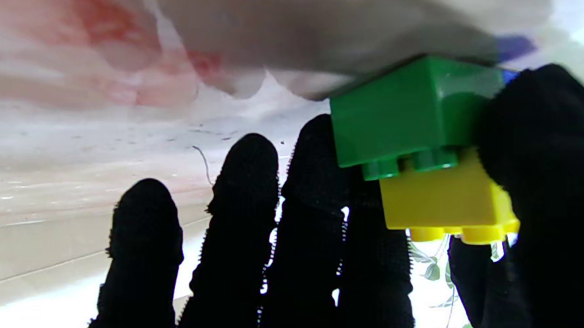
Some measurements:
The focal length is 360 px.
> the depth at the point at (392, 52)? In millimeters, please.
About 76 millimeters.
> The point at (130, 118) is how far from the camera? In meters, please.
About 0.092 meters.
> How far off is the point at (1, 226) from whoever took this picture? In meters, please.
About 0.375 meters.
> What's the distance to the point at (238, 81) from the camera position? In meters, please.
About 0.079 meters.
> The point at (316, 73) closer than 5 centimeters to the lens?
No.
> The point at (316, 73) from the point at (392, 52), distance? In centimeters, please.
About 1.7 centimeters.
